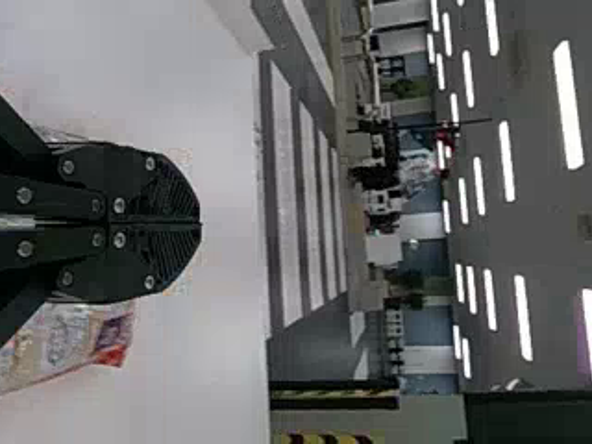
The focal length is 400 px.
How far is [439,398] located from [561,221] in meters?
2.701

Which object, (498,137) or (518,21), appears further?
(498,137)

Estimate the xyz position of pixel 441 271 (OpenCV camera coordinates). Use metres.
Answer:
(4.762, 1.604, 12.832)

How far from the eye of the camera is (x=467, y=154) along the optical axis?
9307 mm

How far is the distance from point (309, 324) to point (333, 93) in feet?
13.861

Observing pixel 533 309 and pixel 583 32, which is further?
pixel 533 309

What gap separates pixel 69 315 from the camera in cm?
24.2

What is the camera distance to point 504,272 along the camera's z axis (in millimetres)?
6759

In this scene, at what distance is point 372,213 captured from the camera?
9.564 m

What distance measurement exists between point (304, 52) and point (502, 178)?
4.017 meters

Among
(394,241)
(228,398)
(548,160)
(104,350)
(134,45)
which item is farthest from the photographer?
(394,241)

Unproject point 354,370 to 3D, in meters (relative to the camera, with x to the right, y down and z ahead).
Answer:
(0.956, 2.418, 6.468)

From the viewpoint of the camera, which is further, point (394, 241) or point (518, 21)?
point (394, 241)

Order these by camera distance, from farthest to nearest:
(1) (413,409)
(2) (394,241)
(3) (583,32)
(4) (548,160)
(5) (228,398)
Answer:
(2) (394,241) → (4) (548,160) → (3) (583,32) → (1) (413,409) → (5) (228,398)

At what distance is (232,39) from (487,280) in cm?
850.8

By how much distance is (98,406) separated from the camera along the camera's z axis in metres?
0.323

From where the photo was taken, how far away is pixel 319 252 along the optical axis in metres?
4.709

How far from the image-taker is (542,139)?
4558 mm

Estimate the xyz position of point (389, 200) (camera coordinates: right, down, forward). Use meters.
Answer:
(2.271, -0.515, 9.583)

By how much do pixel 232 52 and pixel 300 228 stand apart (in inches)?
131.65

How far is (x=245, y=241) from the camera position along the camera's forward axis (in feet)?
2.073

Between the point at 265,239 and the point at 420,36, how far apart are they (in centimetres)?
1232.1

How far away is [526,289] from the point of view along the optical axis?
5.605 metres
